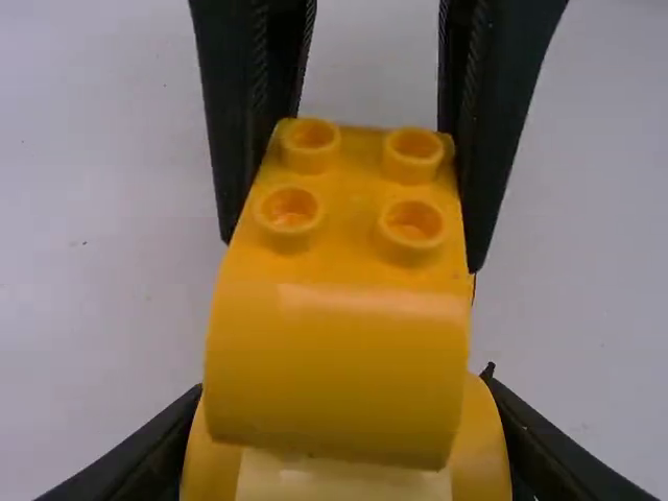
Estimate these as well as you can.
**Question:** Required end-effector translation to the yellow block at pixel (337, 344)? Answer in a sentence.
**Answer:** For the jaws to reach the yellow block at pixel (337, 344), they need to travel 0 centimetres to the left, 4 centimetres up and 3 centimetres back.

